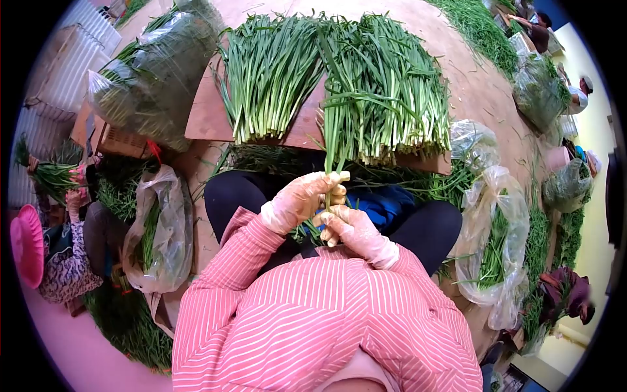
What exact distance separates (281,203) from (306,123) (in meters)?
0.255

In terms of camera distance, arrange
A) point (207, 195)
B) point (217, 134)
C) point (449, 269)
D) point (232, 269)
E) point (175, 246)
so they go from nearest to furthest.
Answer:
1. point (232, 269)
2. point (207, 195)
3. point (217, 134)
4. point (175, 246)
5. point (449, 269)

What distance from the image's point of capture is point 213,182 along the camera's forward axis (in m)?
0.360

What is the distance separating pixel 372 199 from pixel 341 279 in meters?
0.337

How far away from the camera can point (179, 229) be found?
28.16 inches

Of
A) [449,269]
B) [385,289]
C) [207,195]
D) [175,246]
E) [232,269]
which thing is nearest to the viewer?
[385,289]

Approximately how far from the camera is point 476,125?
1.944 feet

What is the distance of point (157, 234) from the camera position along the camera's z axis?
0.638 m

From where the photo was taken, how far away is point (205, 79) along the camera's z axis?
46.1 centimetres

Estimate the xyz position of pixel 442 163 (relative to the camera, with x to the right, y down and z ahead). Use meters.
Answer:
(0.360, -0.100, 0.483)

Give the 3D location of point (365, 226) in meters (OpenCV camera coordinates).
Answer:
(0.082, 0.046, 0.325)

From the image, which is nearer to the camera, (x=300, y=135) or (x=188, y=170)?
(x=300, y=135)

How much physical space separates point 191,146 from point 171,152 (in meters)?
0.163

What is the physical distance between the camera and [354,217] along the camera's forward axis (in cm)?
33.1

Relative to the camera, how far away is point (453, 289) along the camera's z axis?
0.838 m

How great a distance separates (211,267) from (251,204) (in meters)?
0.151

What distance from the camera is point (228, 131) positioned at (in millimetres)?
465

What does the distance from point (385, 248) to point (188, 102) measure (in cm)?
80.2

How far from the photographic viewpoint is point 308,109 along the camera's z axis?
475 mm

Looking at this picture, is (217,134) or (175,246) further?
(175,246)

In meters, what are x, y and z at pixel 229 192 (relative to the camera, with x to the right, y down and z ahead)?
(-0.171, -0.012, 0.371)

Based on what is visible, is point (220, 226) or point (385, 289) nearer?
point (385, 289)

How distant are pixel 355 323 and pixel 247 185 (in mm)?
330
